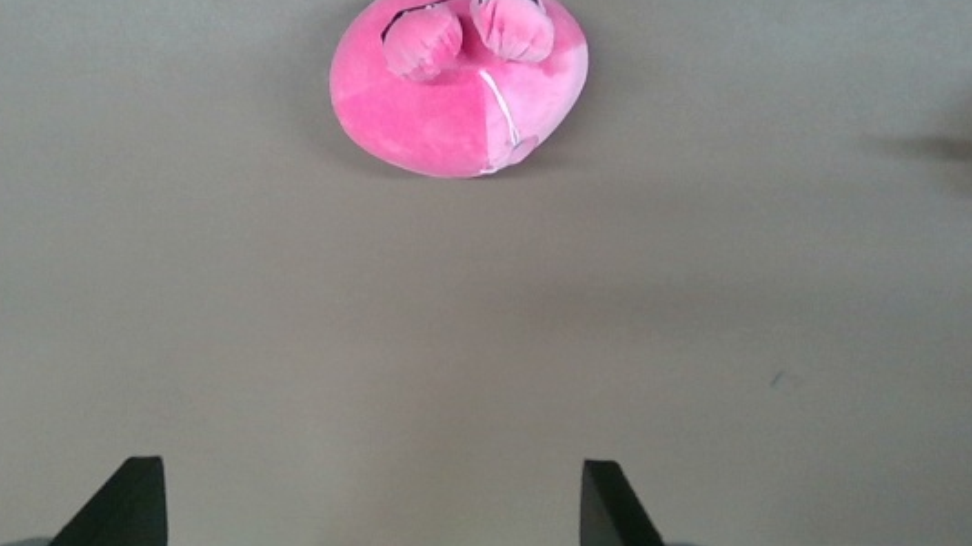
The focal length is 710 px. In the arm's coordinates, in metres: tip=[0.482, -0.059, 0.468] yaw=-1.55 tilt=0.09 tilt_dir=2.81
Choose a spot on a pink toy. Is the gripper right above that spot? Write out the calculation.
Pink toy: at (457, 71)
Going straight down, the gripper lands at: (422, 212)
Gap right in the image ≈ 0.028 m
Gap up in the image ≈ 0.114 m
Image right, in the arm's axes = (cos(yaw), sin(yaw)) = (cos(-1.55), sin(-1.55)) = (0.021, -1.000)
Image up, in the arm's axes = (-sin(yaw), cos(yaw)) = (1.000, 0.021)
Move = gap right × image right + gap up × image up = 0.028 × (0.021, -1.000) + 0.114 × (1.000, 0.021) = (0.115, -0.026) m
Target = tip + move = (0.482, -0.059) + (0.115, -0.026) = (0.597, -0.085) m
Distance to move = √(0.115² + (-0.026)²) = 0.118 m
Lined up (within 0.02 m)? 0.118 ≥ 0.02, so no
